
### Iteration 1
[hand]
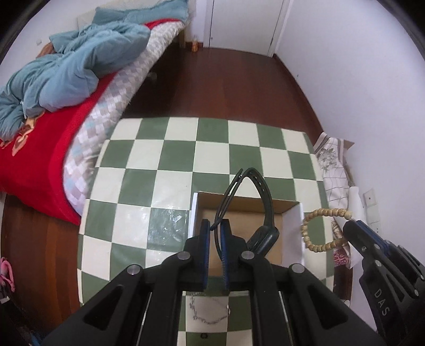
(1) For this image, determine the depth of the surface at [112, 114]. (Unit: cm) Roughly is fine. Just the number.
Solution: 41

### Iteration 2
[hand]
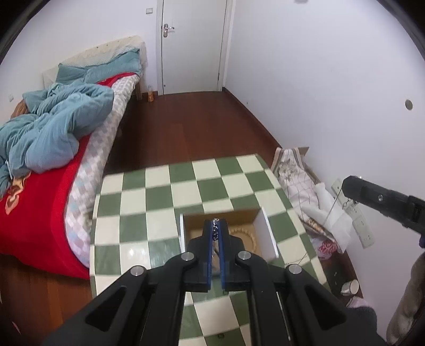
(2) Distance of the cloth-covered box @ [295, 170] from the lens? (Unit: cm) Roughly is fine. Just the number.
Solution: 85
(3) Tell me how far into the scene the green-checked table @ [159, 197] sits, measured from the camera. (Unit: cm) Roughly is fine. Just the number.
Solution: 43
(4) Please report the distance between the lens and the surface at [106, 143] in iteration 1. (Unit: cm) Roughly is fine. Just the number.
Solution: 35
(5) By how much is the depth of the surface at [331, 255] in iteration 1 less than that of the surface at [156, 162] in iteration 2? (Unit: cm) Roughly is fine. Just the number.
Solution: 87

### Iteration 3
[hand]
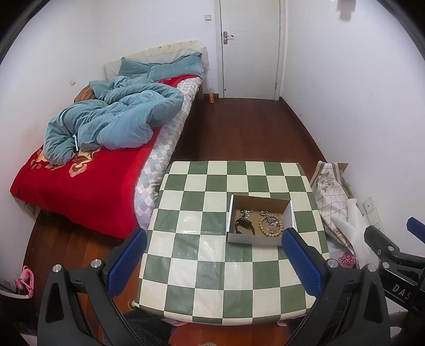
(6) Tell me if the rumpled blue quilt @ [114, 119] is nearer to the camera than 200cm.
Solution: Yes
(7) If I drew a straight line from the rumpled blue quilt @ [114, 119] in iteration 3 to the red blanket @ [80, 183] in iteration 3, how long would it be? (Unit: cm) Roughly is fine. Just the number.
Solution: 35
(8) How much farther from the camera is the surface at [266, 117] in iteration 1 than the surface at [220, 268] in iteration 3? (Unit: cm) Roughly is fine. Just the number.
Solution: 69
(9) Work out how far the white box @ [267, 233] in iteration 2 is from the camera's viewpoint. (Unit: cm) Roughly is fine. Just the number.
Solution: 32
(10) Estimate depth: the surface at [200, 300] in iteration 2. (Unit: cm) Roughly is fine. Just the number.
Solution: 27
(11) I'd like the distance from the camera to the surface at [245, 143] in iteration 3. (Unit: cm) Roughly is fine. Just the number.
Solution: 150
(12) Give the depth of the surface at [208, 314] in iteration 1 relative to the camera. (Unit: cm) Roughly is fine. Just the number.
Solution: 22
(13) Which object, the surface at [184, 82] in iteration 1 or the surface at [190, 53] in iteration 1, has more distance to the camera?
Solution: surface at [190, 53] in iteration 1
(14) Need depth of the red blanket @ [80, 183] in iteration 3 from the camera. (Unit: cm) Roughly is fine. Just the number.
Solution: 55
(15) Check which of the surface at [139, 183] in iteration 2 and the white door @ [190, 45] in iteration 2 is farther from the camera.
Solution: white door @ [190, 45] in iteration 2
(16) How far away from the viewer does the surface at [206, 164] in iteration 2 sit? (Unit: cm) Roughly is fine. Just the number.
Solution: 52
